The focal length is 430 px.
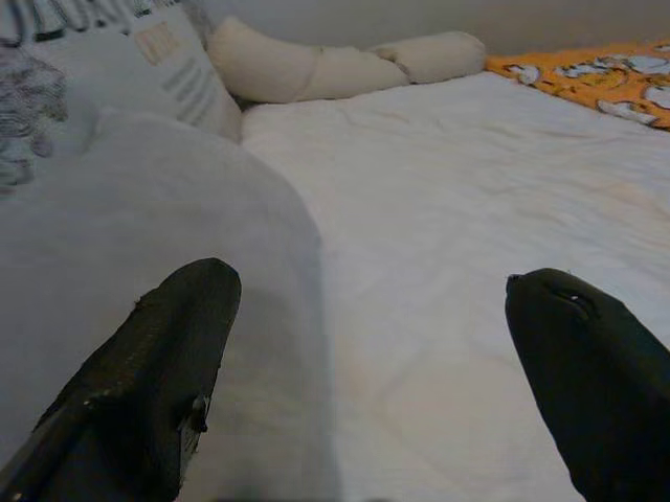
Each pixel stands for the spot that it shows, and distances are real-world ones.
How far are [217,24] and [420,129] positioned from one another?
643mm

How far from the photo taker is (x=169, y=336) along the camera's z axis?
0.225 feet

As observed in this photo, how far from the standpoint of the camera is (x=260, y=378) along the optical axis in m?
0.233

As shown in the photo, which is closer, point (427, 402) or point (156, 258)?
point (156, 258)

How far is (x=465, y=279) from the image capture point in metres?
0.468

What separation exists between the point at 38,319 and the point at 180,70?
1.972ft

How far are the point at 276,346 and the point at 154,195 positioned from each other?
132 mm

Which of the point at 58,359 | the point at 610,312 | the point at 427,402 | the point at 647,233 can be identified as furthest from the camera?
the point at 647,233

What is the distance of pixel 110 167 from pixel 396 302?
0.939 ft

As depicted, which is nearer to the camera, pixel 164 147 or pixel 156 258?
pixel 156 258

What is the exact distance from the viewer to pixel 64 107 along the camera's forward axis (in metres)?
0.411

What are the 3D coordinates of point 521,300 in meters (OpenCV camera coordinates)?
(0.040, 0.011, 0.094)

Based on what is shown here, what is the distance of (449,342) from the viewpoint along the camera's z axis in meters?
0.395

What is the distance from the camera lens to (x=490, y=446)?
1.028ft

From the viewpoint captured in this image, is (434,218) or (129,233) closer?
(129,233)

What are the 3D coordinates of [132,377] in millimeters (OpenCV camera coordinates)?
(-29, 17, 60)

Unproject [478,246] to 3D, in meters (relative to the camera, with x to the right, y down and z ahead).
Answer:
(0.171, -0.008, 0.521)

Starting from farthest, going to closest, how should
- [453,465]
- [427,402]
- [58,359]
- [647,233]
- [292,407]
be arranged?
[647,233] > [427,402] > [453,465] > [292,407] > [58,359]

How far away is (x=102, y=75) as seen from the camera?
0.478 metres

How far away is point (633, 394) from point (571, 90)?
107.9 centimetres

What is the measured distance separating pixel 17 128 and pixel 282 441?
339 mm

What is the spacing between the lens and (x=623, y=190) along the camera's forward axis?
599mm

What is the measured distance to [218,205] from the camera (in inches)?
12.34
